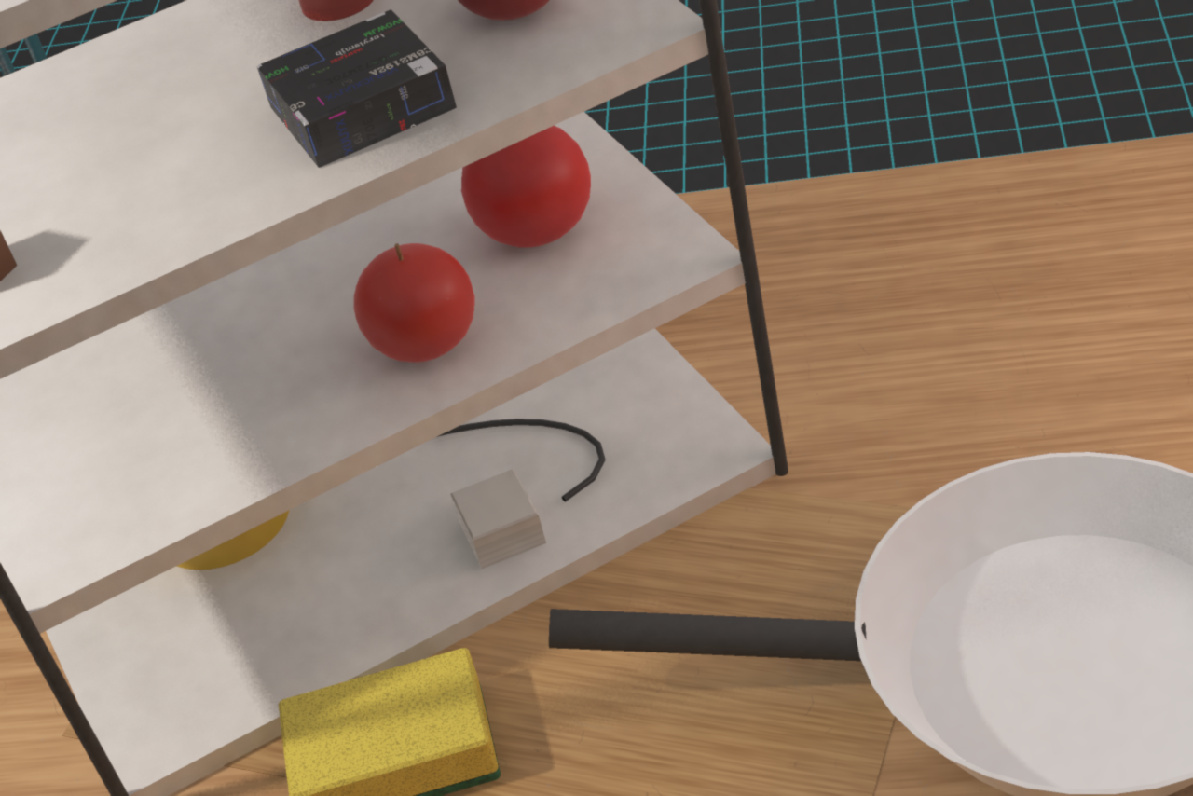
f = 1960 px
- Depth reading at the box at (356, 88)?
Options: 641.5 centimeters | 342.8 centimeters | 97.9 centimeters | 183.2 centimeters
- 97.9 centimeters
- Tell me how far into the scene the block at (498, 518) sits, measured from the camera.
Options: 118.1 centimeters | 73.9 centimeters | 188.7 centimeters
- 118.1 centimeters
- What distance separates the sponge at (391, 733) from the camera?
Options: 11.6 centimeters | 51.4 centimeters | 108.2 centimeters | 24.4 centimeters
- 108.2 centimeters
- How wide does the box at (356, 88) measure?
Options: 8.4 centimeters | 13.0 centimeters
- 8.4 centimeters
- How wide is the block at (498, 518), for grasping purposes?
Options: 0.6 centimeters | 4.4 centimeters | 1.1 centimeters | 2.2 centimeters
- 4.4 centimeters
